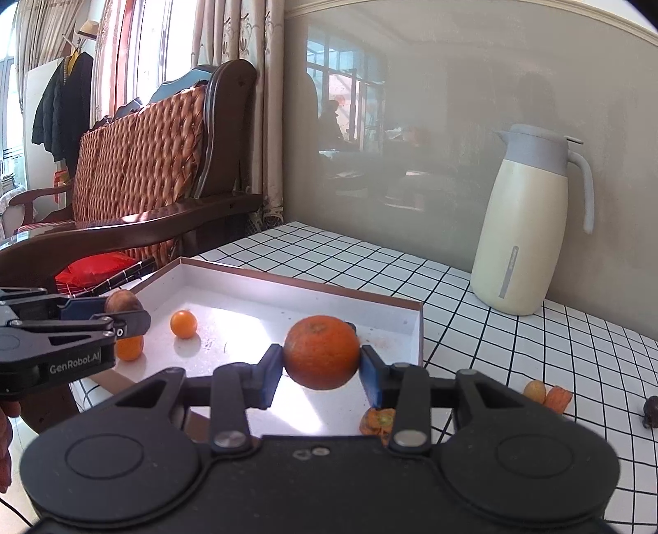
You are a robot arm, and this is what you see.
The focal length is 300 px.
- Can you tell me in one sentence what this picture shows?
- A black gripper is holding an orange over a shallow white tray on a table with a white grid-patterned cover, with a cream jug by the wall and a tufted sofa behind.
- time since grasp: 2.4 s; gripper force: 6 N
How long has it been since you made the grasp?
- 2.4 seconds
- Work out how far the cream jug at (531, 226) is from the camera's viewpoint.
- 33.4 centimetres.
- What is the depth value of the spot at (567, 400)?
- 21.2 centimetres.
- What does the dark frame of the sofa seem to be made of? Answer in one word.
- Wood
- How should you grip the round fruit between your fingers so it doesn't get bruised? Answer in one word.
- Gently
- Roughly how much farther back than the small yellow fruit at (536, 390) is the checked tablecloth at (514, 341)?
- 10.5 centimetres.
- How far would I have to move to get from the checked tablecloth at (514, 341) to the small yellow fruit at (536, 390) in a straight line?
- 11.7 centimetres.
